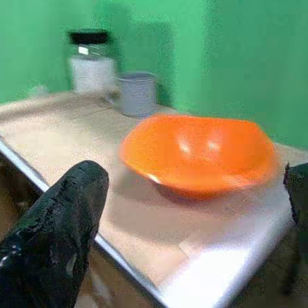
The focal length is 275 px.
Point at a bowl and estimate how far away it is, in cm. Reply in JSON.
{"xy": [195, 155], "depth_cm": 41.1}
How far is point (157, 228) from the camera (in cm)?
29.4
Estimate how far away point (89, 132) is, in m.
0.518
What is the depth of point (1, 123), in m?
0.562
